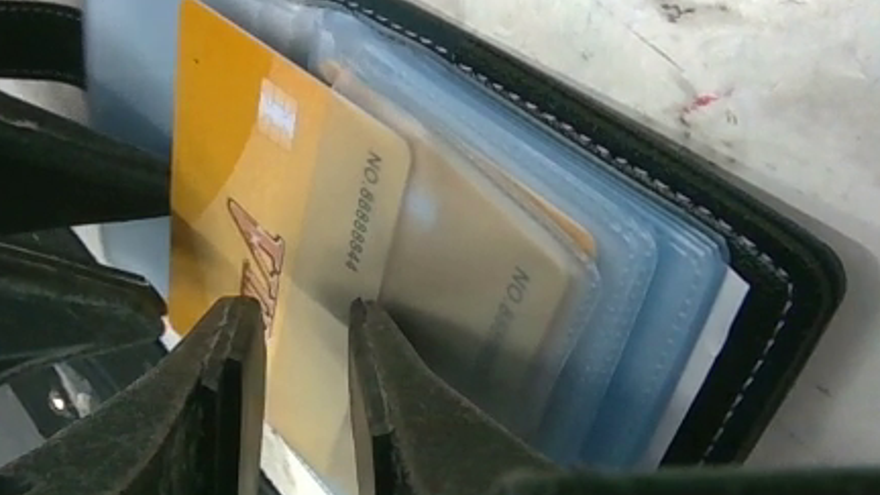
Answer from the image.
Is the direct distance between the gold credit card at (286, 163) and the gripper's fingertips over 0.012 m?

yep

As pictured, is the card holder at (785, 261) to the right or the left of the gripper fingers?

right

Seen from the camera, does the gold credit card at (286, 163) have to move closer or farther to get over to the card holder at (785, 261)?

closer

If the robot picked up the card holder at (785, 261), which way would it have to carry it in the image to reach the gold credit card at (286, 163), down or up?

up

